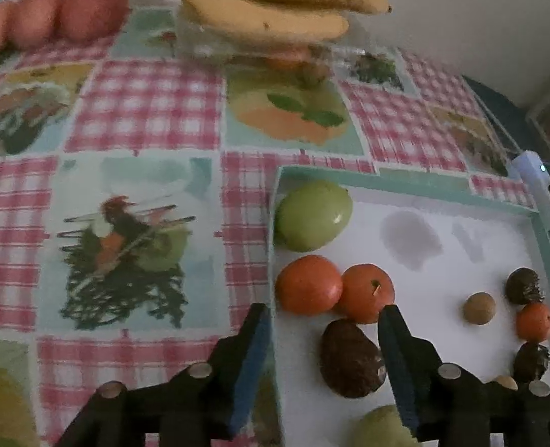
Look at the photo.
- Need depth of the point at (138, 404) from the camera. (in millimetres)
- I'd say 68 mm.
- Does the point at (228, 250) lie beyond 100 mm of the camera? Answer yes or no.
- Yes
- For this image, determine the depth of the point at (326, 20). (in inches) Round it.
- The camera is 10 in from the point at (326, 20).
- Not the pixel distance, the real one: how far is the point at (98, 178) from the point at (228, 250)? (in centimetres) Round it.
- approx 11 cm
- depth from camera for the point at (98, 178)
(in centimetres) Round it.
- About 19 cm from the camera.
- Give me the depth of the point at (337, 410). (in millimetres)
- 156 mm, roughly.
